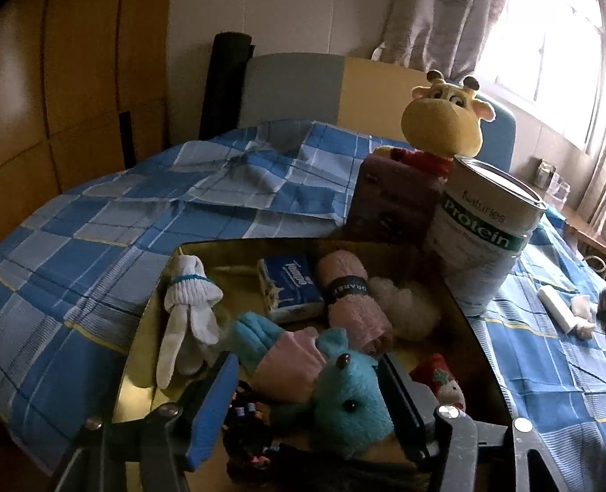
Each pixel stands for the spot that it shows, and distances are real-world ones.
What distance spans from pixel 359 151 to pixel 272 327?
59.3 centimetres

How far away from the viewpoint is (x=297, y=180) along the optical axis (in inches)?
21.74

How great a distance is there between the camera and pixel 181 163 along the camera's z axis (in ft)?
2.158

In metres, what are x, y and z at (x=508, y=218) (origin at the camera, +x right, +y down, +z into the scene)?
(0.201, -0.035, 0.213)

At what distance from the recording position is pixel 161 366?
0.189 metres

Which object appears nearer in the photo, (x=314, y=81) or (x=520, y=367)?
(x=520, y=367)

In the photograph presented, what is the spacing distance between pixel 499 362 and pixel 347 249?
222 millimetres

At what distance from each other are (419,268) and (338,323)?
130 millimetres

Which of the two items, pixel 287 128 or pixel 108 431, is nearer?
pixel 108 431

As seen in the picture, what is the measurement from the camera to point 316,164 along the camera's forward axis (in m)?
0.615

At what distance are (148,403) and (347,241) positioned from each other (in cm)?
25.2

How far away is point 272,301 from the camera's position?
0.781 feet

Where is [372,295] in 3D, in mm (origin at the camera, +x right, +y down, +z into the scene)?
(64, 45, 244)

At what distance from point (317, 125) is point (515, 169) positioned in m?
1.180

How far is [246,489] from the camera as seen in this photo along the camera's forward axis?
5.05 inches

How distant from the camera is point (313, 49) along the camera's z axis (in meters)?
0.989

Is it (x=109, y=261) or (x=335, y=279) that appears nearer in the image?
(x=335, y=279)

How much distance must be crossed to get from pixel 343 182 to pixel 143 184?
0.449 metres

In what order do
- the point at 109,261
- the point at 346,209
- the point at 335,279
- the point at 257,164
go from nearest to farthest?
the point at 335,279 < the point at 109,261 < the point at 346,209 < the point at 257,164

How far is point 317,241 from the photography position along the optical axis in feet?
0.969

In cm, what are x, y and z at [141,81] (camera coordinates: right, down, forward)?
(-71.7, -77.3, 90.5)

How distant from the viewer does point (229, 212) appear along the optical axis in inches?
16.71

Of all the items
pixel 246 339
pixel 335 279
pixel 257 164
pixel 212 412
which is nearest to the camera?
pixel 212 412
